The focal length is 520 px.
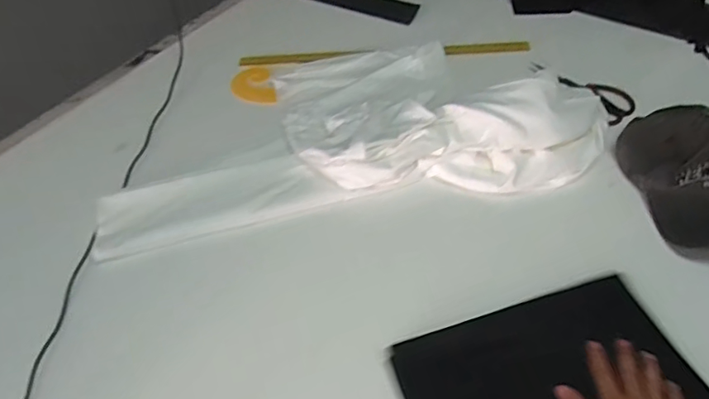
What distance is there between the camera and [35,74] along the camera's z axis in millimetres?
1593

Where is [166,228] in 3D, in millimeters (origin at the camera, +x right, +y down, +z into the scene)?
(-294, 46, 809)

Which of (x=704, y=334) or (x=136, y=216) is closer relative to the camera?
(x=704, y=334)

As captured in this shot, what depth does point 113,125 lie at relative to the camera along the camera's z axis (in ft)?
3.052

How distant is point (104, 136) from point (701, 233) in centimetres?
95.4

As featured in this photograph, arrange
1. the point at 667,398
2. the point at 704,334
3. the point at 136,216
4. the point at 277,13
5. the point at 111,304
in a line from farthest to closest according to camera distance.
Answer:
the point at 277,13 → the point at 136,216 → the point at 111,304 → the point at 704,334 → the point at 667,398

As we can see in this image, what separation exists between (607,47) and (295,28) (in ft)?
2.171

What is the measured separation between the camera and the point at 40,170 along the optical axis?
2.830ft

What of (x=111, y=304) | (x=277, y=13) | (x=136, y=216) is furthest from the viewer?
(x=277, y=13)

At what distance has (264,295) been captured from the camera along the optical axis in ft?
2.415

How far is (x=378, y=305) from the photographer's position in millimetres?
690

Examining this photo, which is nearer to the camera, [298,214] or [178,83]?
[298,214]

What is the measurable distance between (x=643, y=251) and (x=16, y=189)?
0.953m

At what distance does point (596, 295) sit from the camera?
25.93 inches

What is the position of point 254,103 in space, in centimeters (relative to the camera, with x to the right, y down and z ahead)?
(-19.7, -19.0, 102.2)

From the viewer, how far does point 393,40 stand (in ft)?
3.542

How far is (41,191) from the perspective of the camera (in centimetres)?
85.3

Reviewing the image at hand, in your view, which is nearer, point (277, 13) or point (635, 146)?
point (635, 146)

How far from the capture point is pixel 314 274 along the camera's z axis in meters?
0.744

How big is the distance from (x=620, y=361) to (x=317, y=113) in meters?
0.597

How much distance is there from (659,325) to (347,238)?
421mm

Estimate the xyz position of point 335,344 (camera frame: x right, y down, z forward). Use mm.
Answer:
(-25, 189, 672)

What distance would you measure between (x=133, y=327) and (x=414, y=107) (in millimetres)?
528
